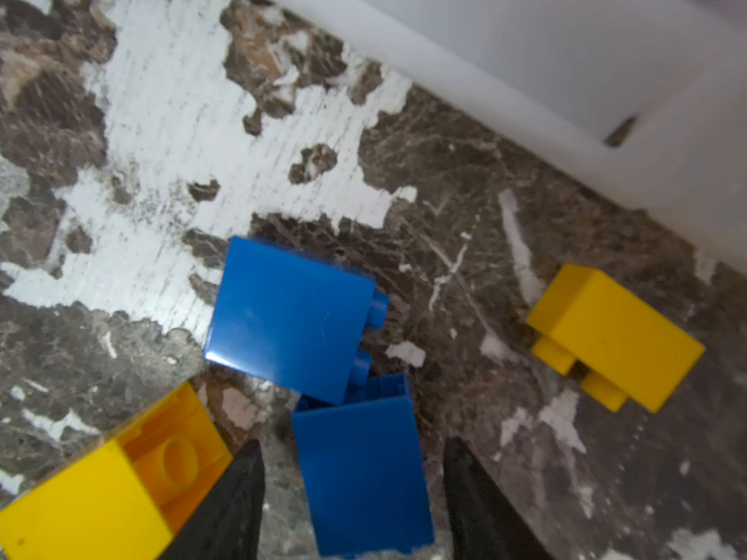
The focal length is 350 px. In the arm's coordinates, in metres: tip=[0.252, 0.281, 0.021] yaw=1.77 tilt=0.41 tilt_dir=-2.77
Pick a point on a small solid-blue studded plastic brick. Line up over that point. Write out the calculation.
Small solid-blue studded plastic brick: pixel (363, 481)
Spot straight below the gripper: (347, 460)
Offset right in the picture ≈ 0.004 m
Offset up in the picture ≈ -0.004 m
Picture right, in the arm's axes = (cos(yaw), sin(yaw)) = (cos(1.77), sin(1.77)) = (-0.198, 0.980)
Picture up, in the arm's axes = (-sin(yaw), cos(yaw)) = (-0.980, -0.198)
Move = offset right × picture right + offset up × picture up = 0.004 × (-0.198, 0.980) + (-0.004) × (-0.980, -0.198) = (0.003, 0.005) m
New position = tip + move = (0.252, 0.281) + (0.003, 0.005) = (0.255, 0.286) m
Distance to move = √(0.003² + 0.005²) = 0.006 m
Already lined up (within 0.02 m)? 0.006 < 0.02, so yes
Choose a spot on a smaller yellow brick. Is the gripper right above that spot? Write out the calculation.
Smaller yellow brick: pixel (613, 335)
Spot straight below the gripper: (347, 460)
Offset right in the picture ≈ 0.065 m
Offset up in the picture ≈ 0.034 m
Picture right, in the arm's axes = (cos(yaw), sin(yaw)) = (cos(1.77), sin(1.77)) = (-0.198, 0.980)
Picture up, in the arm's axes = (-sin(yaw), cos(yaw)) = (-0.980, -0.198)
Move = offset right × picture right + offset up × picture up = 0.065 × (-0.198, 0.980) + 0.034 × (-0.980, -0.198) = (-0.046, 0.057) m
New position = tip + move = (0.252, 0.281) + (-0.046, 0.057) = (0.206, 0.338) m
Distance to move = √((-0.046)² + 0.057²) = 0.073 m
Lined up (within 0.02 m)? 0.073 ≥ 0.02, so no
